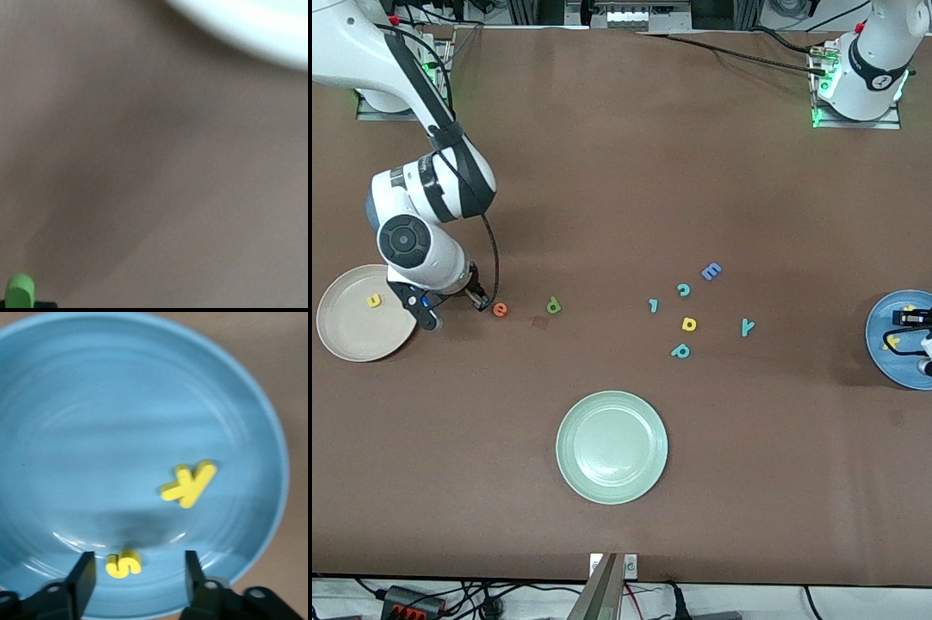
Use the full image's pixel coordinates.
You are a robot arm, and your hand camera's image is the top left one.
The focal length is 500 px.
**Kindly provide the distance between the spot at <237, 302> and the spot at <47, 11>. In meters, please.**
0.128 meters

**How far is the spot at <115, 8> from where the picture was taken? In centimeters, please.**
15.7 centimeters

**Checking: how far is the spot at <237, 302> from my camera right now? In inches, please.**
7.8 inches

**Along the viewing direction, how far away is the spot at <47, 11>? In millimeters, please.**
151 millimeters

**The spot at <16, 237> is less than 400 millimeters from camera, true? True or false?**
true

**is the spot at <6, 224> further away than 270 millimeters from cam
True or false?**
false

